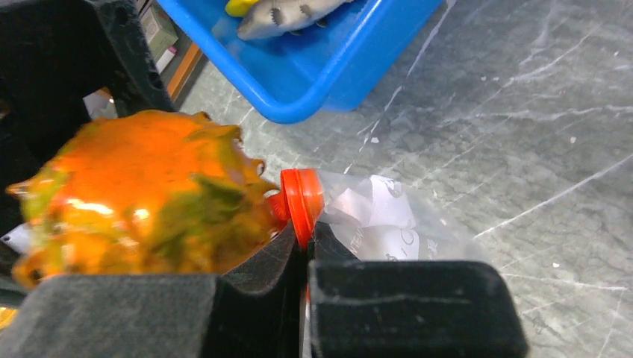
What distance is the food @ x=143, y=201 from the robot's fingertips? My estimate: 2.8 inches.
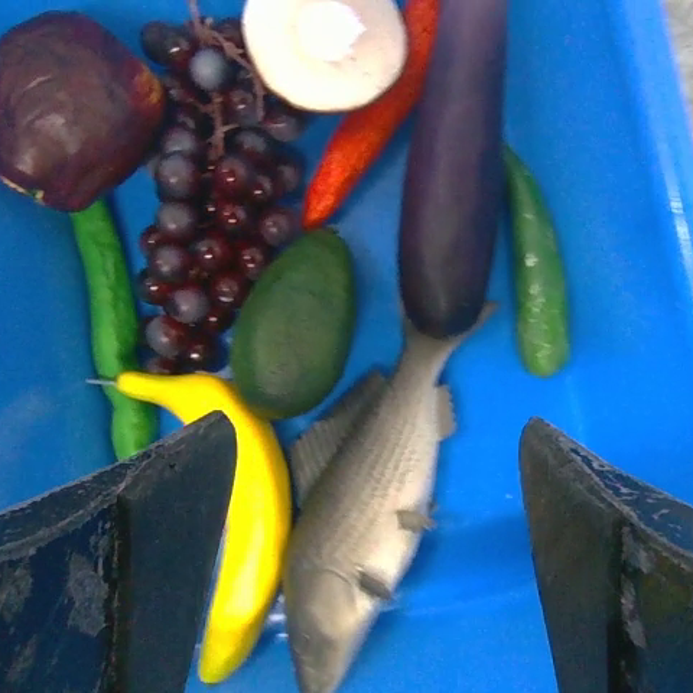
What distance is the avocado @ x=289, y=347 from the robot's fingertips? My estimate: 5.9 inches.
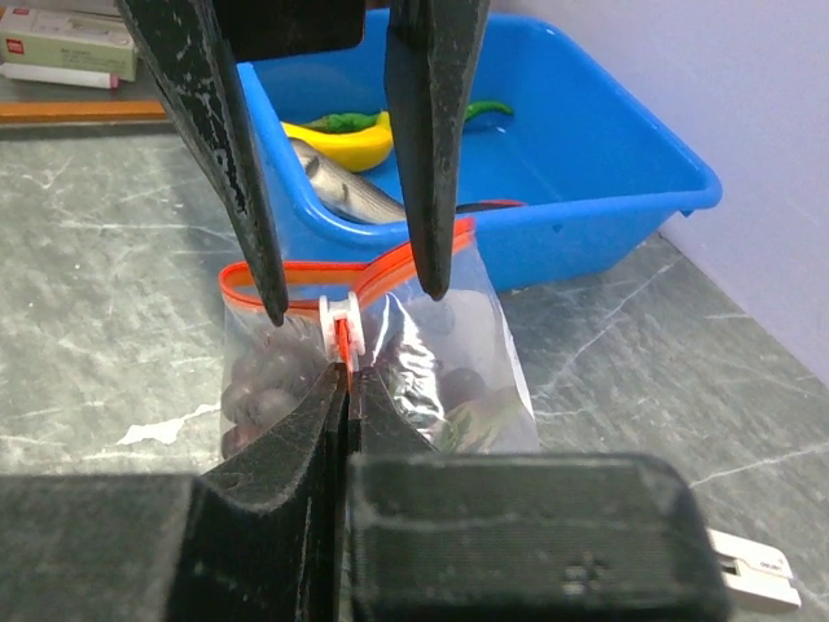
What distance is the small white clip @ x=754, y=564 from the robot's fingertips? My estimate: 14.6 inches.
